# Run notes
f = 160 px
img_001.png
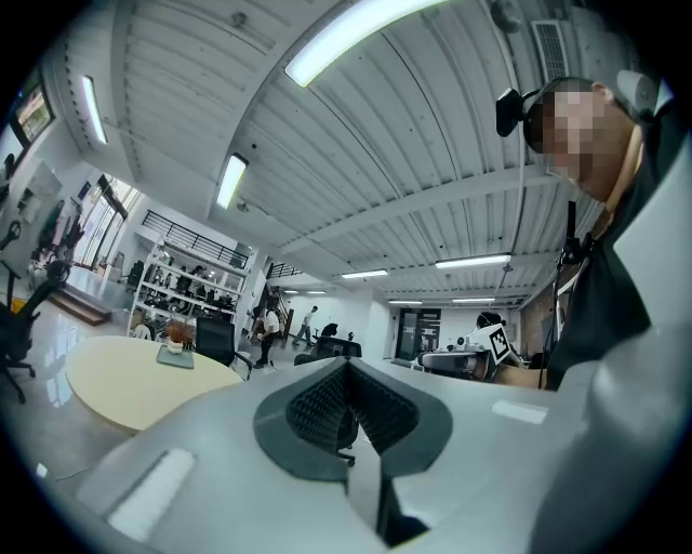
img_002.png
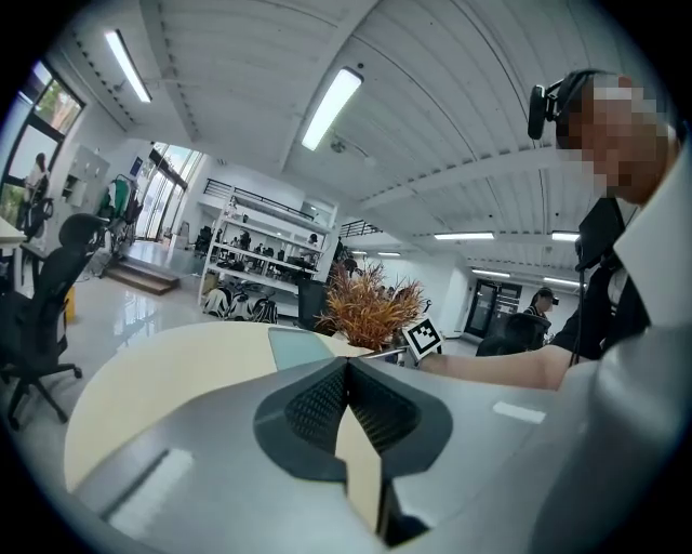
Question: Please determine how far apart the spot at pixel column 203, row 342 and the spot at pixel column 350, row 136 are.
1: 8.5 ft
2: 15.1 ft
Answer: 1: 8.5 ft

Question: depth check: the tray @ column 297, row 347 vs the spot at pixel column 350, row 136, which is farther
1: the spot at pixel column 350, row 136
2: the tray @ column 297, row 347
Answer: 1: the spot at pixel column 350, row 136

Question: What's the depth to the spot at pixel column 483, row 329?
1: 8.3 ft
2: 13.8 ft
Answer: 2: 13.8 ft

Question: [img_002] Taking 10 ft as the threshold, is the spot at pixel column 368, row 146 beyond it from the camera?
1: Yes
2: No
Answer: 2: No

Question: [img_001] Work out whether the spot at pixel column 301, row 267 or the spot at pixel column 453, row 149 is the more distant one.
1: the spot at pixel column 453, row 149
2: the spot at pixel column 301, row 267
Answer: 2: the spot at pixel column 301, row 267

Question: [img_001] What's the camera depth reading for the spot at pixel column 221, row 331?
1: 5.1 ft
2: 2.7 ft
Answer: 1: 5.1 ft

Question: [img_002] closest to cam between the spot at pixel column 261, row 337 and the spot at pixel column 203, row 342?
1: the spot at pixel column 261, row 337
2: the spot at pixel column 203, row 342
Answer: 2: the spot at pixel column 203, row 342

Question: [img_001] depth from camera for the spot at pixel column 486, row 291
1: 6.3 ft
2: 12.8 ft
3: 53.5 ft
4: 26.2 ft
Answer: 2: 12.8 ft

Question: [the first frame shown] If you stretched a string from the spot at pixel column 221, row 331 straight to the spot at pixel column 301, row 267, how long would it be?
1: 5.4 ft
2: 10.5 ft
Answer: 2: 10.5 ft

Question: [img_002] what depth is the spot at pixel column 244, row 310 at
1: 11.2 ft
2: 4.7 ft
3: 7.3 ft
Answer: 3: 7.3 ft

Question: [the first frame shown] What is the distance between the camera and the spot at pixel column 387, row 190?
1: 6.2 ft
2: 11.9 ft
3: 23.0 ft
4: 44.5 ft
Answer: 1: 6.2 ft

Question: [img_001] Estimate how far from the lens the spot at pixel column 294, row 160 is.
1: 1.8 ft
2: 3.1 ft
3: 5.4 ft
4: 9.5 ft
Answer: 3: 5.4 ft

